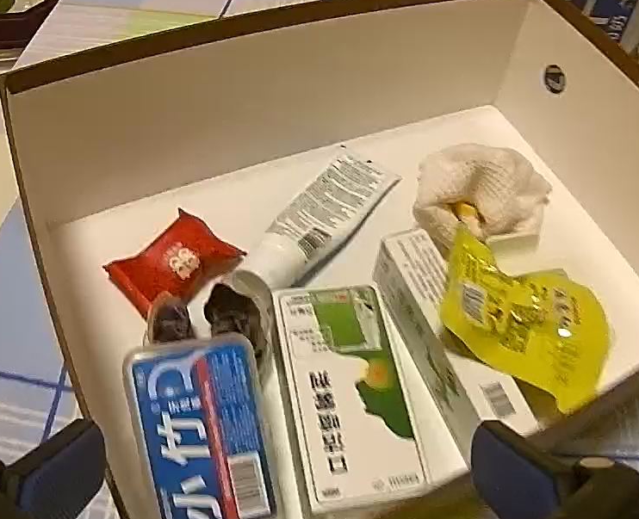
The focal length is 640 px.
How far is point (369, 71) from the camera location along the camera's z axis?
0.387m

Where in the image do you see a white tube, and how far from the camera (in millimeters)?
(327, 222), 371 millimeters

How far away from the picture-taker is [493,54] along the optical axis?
426 millimetres

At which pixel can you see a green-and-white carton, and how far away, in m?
[349, 407], 0.285 m

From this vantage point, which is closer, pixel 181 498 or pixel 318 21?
pixel 181 498

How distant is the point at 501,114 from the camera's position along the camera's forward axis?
469 mm

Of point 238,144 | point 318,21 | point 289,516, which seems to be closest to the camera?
point 289,516

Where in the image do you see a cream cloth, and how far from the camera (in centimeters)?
(482,188), 35.6 centimeters

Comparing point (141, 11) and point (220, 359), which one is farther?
point (141, 11)

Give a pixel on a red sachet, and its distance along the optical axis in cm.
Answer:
[172,261], 33.0 cm

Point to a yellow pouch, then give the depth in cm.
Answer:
(521, 321), 30.6 cm

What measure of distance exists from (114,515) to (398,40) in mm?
309

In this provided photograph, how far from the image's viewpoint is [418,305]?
31.4 centimetres

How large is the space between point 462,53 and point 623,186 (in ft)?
0.455

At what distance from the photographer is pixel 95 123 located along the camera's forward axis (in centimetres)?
31.8

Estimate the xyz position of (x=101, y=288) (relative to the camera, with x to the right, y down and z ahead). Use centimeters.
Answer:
(-12.1, 1.6, 34.2)

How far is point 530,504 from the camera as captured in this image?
0.110 meters

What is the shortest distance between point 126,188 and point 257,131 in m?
0.086

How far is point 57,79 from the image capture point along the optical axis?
28.6 centimetres

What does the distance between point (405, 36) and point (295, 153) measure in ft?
0.343

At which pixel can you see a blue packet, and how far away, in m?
[204,439], 0.251 m

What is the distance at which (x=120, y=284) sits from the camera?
33.3cm

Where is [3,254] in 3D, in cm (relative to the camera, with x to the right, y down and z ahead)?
(-18.7, -0.4, 34.9)
